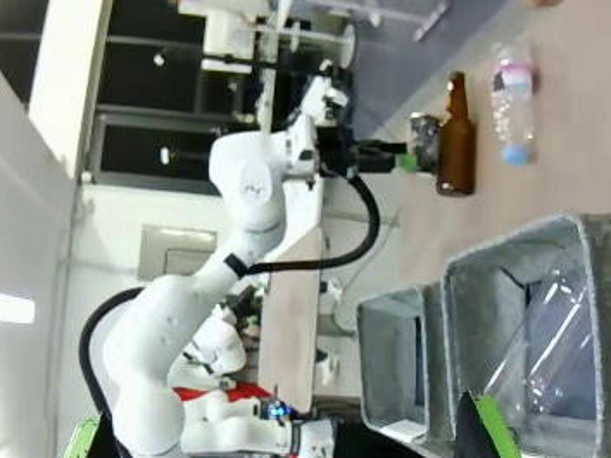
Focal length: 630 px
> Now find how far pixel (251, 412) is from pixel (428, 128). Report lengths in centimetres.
About 135.9 centimetres
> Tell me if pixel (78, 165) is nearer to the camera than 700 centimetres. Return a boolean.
True
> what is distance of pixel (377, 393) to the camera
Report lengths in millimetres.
About 1083 millimetres
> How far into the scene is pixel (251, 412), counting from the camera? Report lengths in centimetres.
About 205.9 centimetres
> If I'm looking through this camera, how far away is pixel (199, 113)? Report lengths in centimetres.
About 520.8 centimetres
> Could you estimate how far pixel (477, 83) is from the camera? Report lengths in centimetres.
About 93.6 centimetres
